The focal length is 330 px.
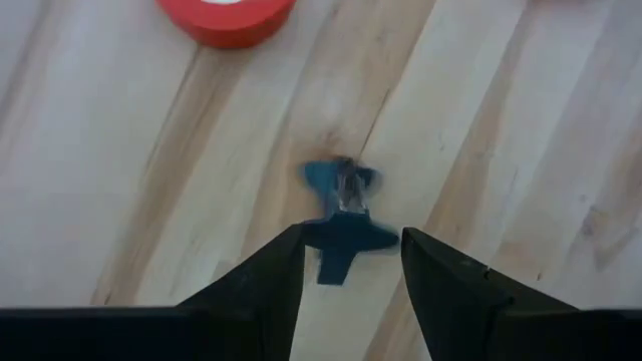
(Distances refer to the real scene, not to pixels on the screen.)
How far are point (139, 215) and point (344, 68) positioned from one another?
0.111 meters

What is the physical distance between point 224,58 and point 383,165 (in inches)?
3.40

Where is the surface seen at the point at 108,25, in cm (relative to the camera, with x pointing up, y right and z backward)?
(6.3, -8.5, -12.7)

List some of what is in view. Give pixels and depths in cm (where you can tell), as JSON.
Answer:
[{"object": "small dark blue staple remover", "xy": [341, 217]}, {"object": "bench", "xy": [121, 201], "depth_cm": 13.8}]

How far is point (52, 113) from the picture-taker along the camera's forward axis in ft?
0.421

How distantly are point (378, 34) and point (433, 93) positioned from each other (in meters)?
0.039

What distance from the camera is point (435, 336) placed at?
0.266ft

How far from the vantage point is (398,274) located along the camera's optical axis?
168mm

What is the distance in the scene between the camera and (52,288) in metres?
0.138

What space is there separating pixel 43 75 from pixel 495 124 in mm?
202

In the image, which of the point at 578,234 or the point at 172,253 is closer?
the point at 172,253

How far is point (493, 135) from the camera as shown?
166 mm

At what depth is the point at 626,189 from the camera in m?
0.187

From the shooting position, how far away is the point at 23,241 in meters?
0.133

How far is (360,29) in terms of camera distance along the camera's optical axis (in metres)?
0.146

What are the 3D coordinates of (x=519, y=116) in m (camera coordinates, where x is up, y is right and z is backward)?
(0.035, 0.101, -0.167)

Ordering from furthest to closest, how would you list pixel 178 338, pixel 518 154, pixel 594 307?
pixel 594 307
pixel 518 154
pixel 178 338

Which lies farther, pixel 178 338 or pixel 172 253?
pixel 172 253
